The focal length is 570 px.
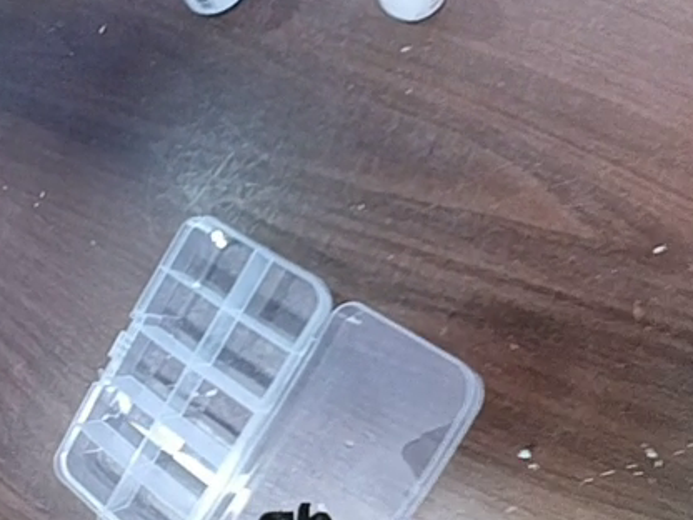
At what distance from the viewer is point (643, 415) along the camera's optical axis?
0.18 meters

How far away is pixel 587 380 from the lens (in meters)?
0.19

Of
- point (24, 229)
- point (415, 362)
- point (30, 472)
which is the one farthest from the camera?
point (24, 229)

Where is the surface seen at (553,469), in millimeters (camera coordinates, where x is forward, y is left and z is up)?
(187, -76, -76)

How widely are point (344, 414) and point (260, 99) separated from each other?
0.13 metres

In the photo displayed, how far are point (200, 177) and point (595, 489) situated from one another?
0.659 ft

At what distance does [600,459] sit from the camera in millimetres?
184

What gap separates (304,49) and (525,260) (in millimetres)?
129

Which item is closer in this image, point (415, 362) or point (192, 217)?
point (415, 362)

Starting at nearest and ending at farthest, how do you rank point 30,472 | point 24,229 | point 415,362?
point 415,362
point 30,472
point 24,229

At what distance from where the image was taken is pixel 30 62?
268 millimetres

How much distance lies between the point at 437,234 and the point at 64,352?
0.559 ft

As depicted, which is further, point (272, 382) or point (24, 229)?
point (24, 229)

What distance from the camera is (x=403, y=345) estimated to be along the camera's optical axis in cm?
20.5

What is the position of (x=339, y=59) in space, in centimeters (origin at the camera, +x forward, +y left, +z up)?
(23.1, 0.2, 8.5)

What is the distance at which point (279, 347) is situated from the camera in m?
0.21

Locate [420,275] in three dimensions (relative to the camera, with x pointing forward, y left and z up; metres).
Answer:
(0.209, -0.027, -0.006)

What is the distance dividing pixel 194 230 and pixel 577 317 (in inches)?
6.11

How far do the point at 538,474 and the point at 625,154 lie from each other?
124mm

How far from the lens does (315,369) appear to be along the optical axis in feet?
0.69

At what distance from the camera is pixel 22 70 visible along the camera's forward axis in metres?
0.27

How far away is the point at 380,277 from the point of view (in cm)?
21.2
